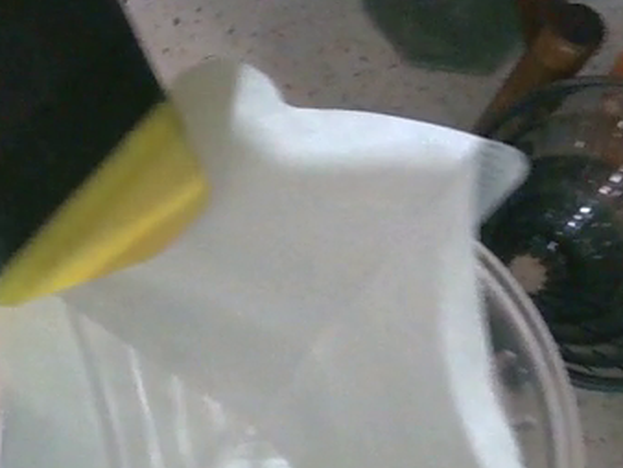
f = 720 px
<question>How much distance lies between pixel <176, 128> and pixel <410, 105>, point to point in millimetres?</question>
<answer>About 268 mm.</answer>
<question>In this picture, how far from the camera is pixel <410, 105> in millimetres?</question>
<answer>About 344 mm.</answer>
<question>At what distance from the camera does pixel <148, 48> appear in millimetres?</question>
<answer>About 345 mm.</answer>
<question>Straight-line distance, pixel <592, 315> to pixel <448, 89> in millimetres?</question>
<answer>About 122 mm.</answer>
<question>Which one is less deep in the scene, pixel <176, 128> or pixel <546, 2>?</question>
<answer>Pixel <176, 128>.</answer>
<question>Tell me how far into the scene pixel <458, 122> sits, measured from the camera. (Unit: millimetres)</question>
<answer>About 343 mm.</answer>
